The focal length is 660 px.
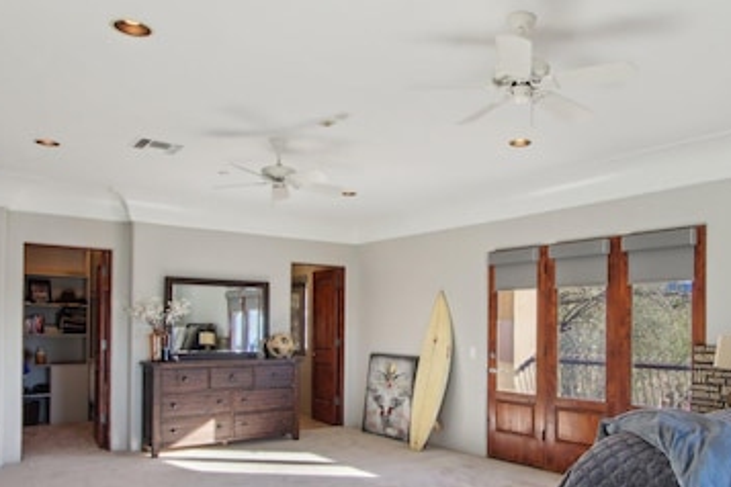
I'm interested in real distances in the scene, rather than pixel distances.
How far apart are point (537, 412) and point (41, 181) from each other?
488 centimetres

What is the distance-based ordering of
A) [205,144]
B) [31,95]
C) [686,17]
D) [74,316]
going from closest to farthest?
1. [686,17]
2. [31,95]
3. [205,144]
4. [74,316]

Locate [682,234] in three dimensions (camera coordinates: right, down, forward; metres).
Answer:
(2.35, -0.08, 4.60)

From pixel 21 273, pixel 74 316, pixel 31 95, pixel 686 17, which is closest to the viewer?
pixel 686 17

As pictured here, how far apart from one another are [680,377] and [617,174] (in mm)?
1670

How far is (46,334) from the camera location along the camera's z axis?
9.06 m

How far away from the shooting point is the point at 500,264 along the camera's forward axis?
6203mm

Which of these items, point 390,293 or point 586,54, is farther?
point 390,293

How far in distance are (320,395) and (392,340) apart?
1.62 metres

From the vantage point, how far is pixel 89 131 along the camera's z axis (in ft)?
15.8

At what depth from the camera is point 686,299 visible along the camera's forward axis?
181 inches

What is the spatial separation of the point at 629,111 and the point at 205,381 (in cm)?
494

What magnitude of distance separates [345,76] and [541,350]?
3259mm

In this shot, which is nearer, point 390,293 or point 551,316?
point 551,316

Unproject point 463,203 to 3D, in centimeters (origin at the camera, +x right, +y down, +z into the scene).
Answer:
(101, -39, 662)

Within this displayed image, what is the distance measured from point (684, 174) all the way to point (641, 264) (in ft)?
2.46

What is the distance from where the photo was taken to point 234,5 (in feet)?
9.54

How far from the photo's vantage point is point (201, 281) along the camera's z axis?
7.30 meters

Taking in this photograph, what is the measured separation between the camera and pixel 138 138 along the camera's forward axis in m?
4.91

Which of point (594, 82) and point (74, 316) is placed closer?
point (594, 82)

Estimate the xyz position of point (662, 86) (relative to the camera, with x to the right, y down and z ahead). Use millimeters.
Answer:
(1596, -839, 3432)

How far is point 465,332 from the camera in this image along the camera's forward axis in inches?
258

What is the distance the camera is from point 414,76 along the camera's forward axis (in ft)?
11.5
